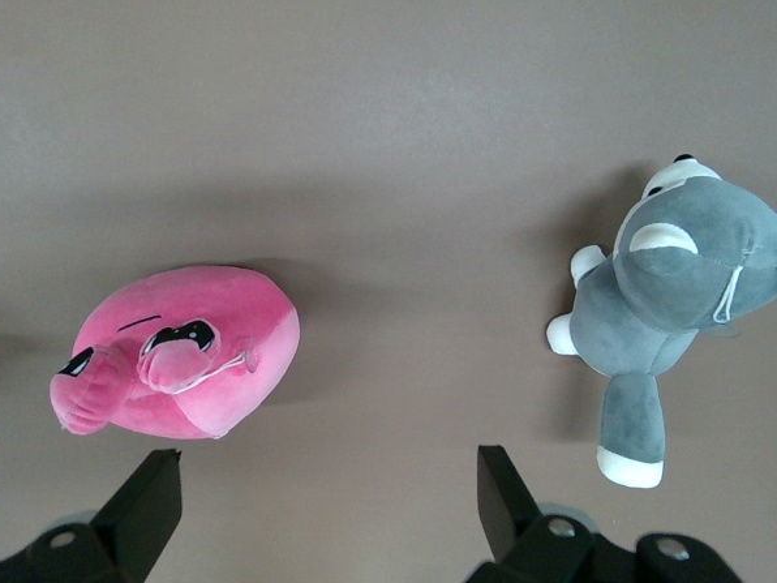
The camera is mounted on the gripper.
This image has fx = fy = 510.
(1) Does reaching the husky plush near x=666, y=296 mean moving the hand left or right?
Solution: Right.
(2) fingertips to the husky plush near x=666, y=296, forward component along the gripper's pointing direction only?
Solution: Roughly 19.7cm.
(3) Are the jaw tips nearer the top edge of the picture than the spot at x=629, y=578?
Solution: Yes.
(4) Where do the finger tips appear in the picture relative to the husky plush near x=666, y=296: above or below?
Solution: Below.
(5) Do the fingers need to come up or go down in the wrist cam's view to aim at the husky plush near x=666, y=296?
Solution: Up.
